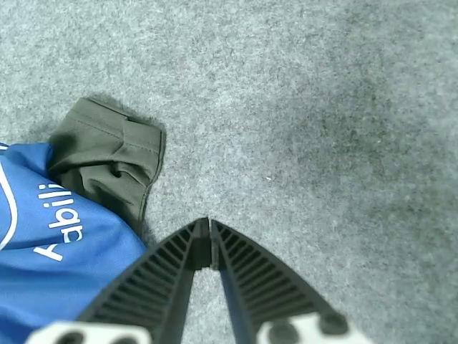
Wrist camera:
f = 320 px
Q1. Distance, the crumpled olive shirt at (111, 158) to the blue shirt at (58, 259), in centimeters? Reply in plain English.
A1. In the real scene, the crumpled olive shirt at (111, 158) and the blue shirt at (58, 259) are separated by 7.1 centimeters, point to point.

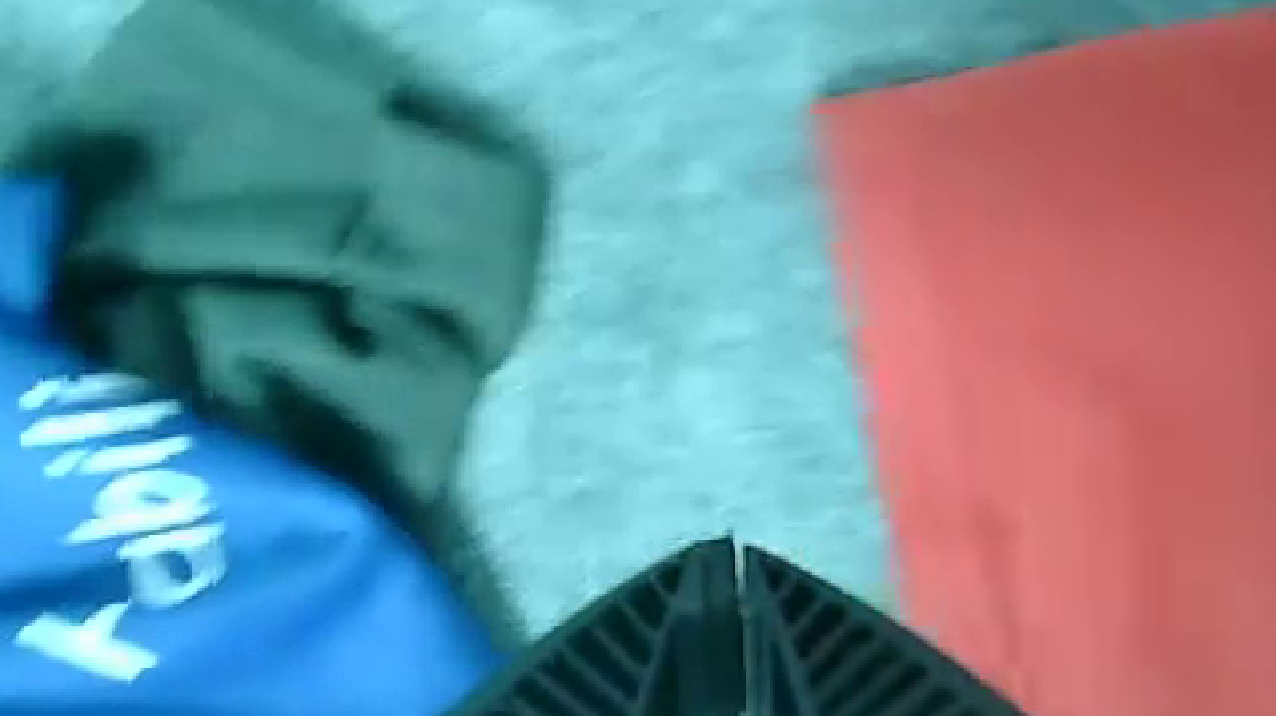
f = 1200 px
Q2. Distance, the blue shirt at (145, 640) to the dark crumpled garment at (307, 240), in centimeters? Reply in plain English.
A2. In the real scene, the blue shirt at (145, 640) and the dark crumpled garment at (307, 240) are separated by 6.9 centimeters, point to point.

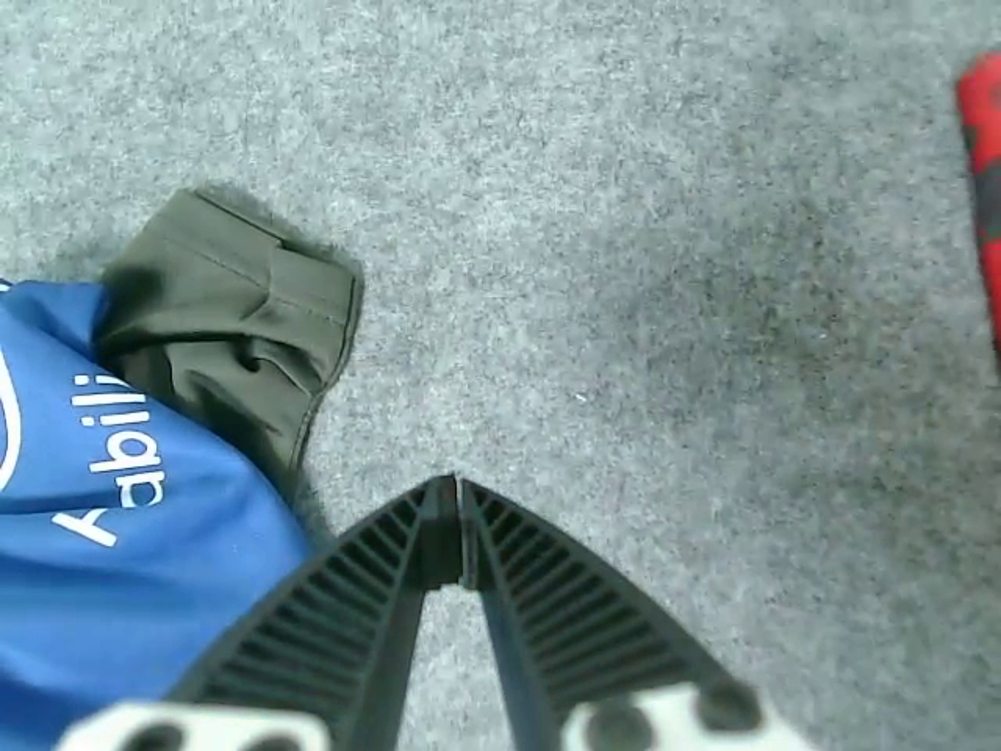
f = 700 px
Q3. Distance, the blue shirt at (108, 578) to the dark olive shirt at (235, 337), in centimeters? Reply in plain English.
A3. In the real scene, the blue shirt at (108, 578) and the dark olive shirt at (235, 337) are separated by 7.7 centimeters, point to point.

